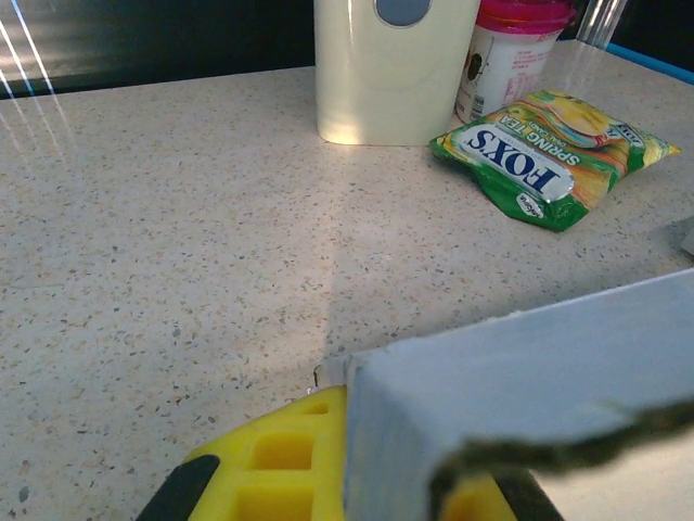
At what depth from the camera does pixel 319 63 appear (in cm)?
33.7

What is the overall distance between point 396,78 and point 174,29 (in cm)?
28.5

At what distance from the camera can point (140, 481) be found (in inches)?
6.52

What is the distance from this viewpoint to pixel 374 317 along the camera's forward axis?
232mm

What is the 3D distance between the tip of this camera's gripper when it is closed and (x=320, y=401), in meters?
0.01

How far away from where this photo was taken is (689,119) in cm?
44.5

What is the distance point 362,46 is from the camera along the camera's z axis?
0.31 meters

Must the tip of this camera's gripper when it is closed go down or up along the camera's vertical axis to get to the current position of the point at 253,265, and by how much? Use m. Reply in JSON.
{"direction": "up", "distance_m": 0.031}

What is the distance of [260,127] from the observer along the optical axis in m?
0.39

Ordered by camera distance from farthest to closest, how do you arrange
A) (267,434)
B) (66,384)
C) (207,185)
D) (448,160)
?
(448,160)
(207,185)
(66,384)
(267,434)

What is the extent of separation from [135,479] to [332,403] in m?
0.13

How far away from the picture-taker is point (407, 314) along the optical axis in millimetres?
234

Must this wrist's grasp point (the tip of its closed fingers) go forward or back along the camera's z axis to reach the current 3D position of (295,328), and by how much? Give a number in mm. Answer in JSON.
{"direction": "forward", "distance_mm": 131}

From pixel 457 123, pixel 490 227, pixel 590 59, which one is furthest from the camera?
pixel 590 59

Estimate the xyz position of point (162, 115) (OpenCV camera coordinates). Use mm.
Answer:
(-175, -137, 397)

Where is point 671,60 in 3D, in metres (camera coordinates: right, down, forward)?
(0.474, -0.291, 0.610)

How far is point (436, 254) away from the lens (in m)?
0.27

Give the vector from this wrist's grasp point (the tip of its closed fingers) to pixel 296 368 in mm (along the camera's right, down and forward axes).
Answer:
(-26, 19, 113)

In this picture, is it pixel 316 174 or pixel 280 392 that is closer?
pixel 280 392

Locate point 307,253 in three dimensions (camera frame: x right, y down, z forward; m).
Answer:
(-0.025, -0.004, 0.267)

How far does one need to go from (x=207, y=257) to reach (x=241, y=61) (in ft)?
1.14

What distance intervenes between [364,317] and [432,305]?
0.04 metres

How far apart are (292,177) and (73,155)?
7.11 inches

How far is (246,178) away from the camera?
0.33 metres

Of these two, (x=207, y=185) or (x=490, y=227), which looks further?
(x=207, y=185)

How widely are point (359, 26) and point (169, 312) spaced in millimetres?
236

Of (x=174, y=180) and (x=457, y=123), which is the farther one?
(x=457, y=123)
